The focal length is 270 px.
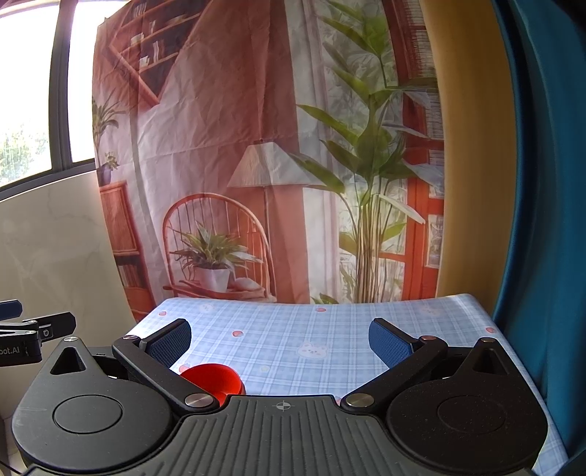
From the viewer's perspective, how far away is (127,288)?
44.25 inches

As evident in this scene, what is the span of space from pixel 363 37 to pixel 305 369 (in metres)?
0.84

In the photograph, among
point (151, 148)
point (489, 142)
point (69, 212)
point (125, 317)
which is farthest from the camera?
point (125, 317)

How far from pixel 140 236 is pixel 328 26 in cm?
99.1

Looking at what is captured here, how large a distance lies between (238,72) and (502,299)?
1.07 metres

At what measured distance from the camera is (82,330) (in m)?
1.08

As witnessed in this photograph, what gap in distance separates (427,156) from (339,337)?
0.52 m

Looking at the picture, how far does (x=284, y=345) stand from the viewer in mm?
604

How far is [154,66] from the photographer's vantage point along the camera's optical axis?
72.6 cm

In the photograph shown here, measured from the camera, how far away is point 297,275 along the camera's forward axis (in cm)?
86.0

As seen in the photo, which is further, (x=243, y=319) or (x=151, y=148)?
(x=151, y=148)

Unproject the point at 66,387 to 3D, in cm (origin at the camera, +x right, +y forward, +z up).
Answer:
(-5.6, 4.9, -3.5)

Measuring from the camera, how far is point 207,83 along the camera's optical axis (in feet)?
2.32

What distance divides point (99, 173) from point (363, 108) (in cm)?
104.3

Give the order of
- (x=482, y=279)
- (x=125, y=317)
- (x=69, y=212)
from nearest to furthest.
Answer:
1. (x=482, y=279)
2. (x=69, y=212)
3. (x=125, y=317)

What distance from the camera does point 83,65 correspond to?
2.940 ft

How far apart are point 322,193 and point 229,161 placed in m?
0.29

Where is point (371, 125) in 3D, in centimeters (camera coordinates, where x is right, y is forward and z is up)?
(24.2, 63.4, 34.0)

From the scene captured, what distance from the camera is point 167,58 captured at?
0.70m

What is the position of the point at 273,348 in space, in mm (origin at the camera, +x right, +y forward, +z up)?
(-13, 597, -210)

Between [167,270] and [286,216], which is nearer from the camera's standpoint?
[286,216]

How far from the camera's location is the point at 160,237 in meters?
0.96

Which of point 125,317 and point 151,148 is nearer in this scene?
point 151,148
